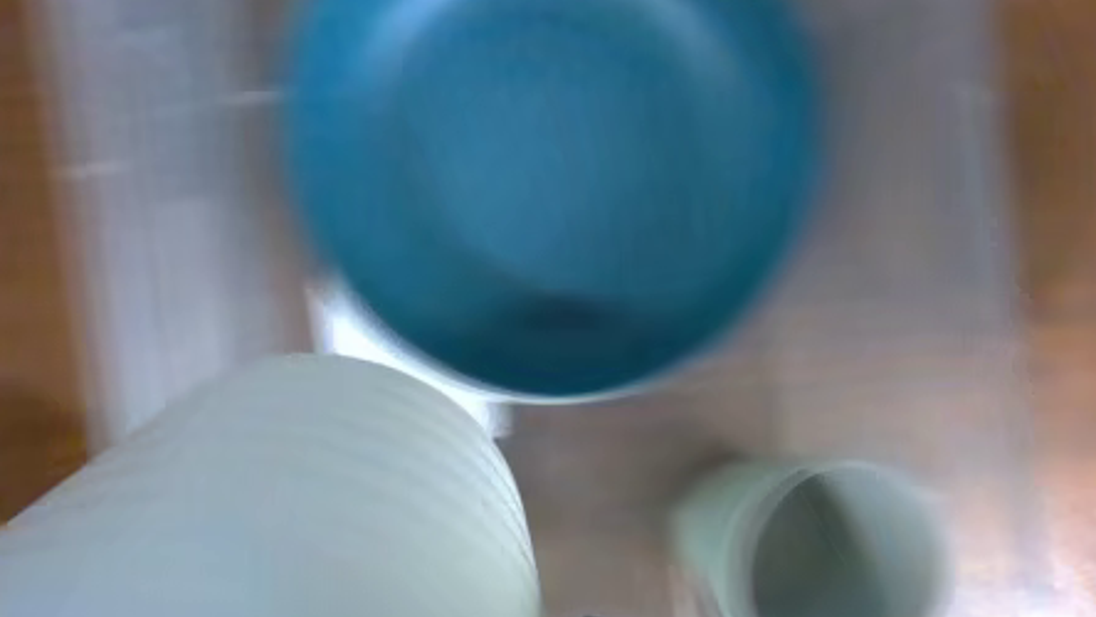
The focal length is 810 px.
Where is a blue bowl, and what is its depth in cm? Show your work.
Pixel: (551, 117)
Edges: (290, 166), (815, 166)
Size in the image = 815 - 290 = 525 px
True size ≈ 20.7 cm
Distance from the camera = focal length * true size / size in the image = 810 * 20.7 / 525 = 31.9 cm
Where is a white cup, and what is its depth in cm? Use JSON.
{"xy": [810, 539], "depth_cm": 37.1}
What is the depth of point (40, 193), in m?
0.35
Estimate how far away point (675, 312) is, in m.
0.34
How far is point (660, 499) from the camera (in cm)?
37.9
